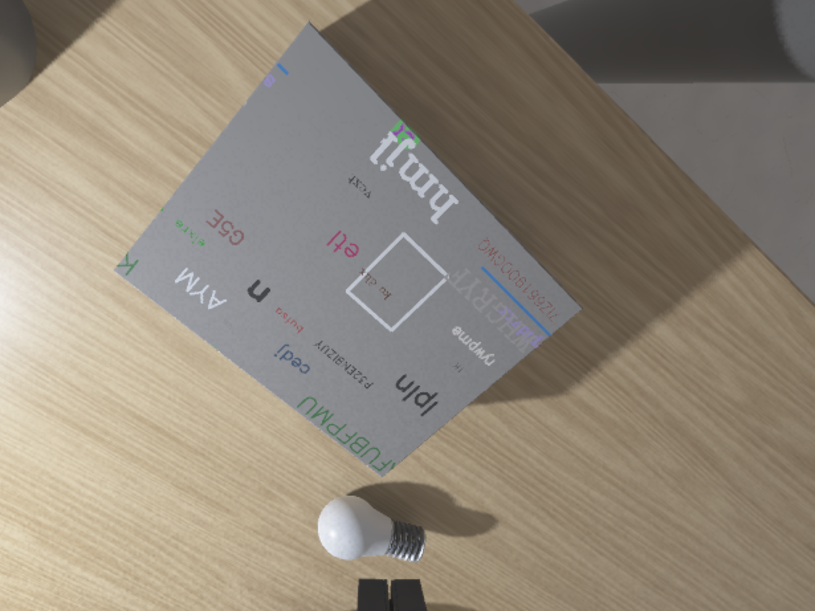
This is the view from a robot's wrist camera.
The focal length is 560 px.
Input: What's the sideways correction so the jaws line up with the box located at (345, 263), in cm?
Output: That's 1.0 cm to the left.
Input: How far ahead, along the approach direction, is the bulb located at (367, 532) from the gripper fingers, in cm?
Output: 20.0 cm along the approach axis.
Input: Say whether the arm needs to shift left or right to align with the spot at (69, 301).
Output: Easy: left.
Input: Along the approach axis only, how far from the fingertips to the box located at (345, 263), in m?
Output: I'd say 0.168 m.
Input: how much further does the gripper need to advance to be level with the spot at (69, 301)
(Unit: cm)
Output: Approximately 23.3 cm.
